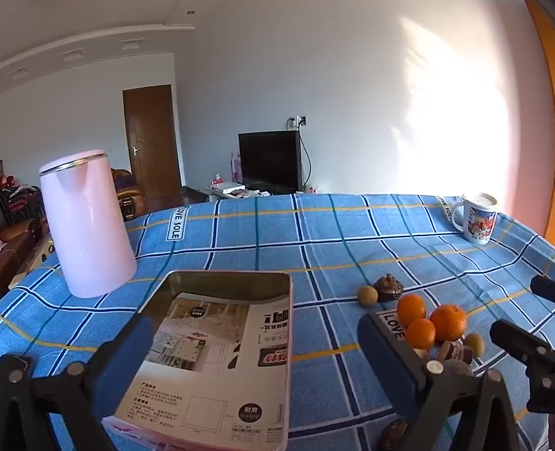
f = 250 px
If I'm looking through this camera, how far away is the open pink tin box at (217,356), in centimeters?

Close to 21.1 cm.

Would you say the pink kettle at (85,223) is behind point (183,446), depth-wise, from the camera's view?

yes

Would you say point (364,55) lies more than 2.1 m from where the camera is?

no

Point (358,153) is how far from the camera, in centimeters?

It's about 145.1 cm away.

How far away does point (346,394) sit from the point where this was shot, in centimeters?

Somewhere near 16.8 cm.

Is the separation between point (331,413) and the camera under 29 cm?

yes

